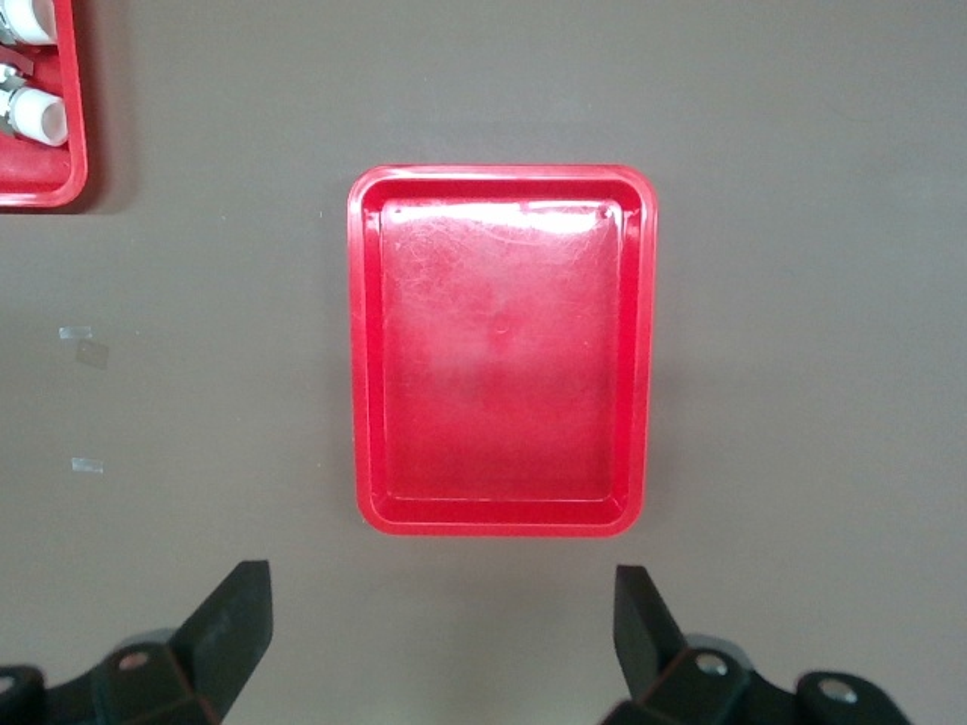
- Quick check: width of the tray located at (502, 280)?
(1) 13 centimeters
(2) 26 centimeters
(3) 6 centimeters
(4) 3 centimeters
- (2) 26 centimeters
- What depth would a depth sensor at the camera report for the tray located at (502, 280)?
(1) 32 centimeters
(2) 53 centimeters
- (2) 53 centimeters
